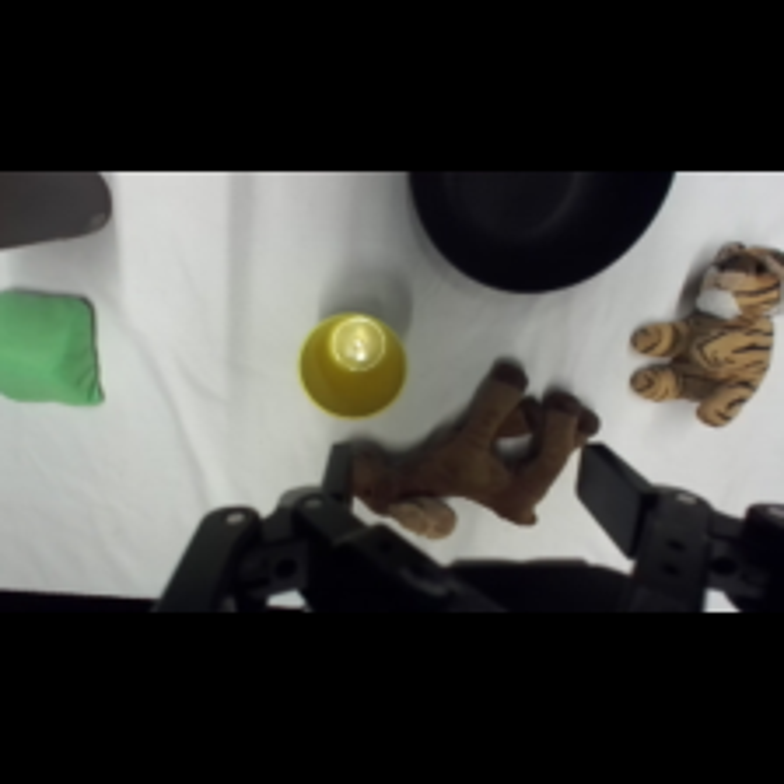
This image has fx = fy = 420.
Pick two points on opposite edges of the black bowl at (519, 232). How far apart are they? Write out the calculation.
True size: about 14.7 cm
Edges: (428, 232), (642, 232)
Size in pixels = 642 - 428 = 214 px
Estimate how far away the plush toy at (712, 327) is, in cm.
31.8
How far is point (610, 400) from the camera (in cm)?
39.4
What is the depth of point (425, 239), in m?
0.349
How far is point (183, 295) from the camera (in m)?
0.365
